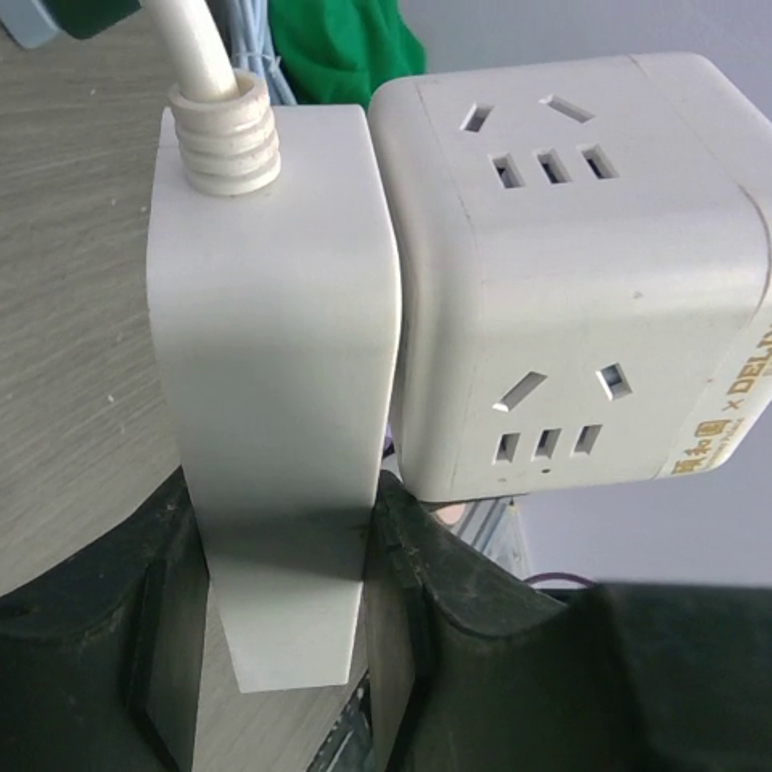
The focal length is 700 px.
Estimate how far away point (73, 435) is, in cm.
33.0
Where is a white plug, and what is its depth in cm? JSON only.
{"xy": [632, 240], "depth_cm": 8.8}
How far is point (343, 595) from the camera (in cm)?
14.2
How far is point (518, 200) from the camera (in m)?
0.092
